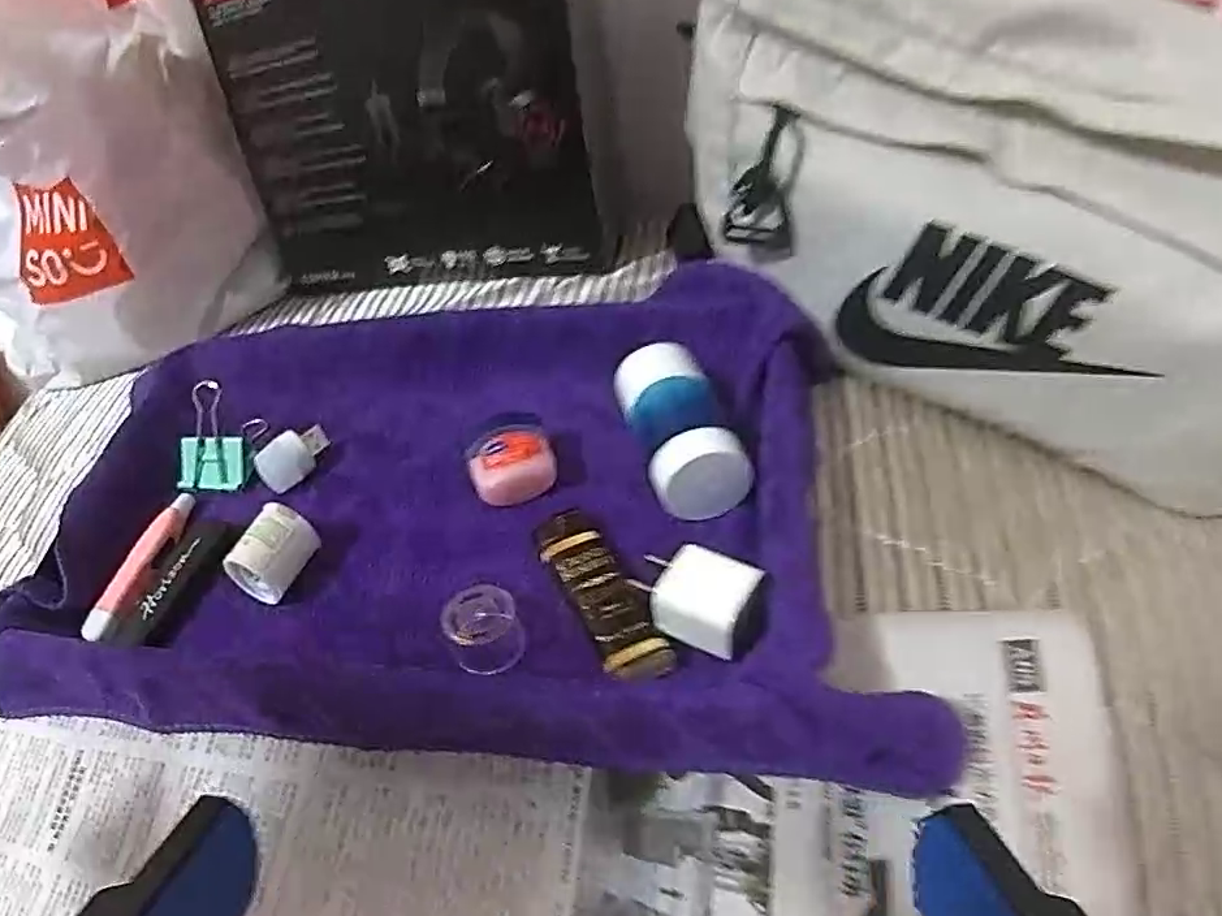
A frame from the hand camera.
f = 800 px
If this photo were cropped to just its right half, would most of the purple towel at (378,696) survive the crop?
no
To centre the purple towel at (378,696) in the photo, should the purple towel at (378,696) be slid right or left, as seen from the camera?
right
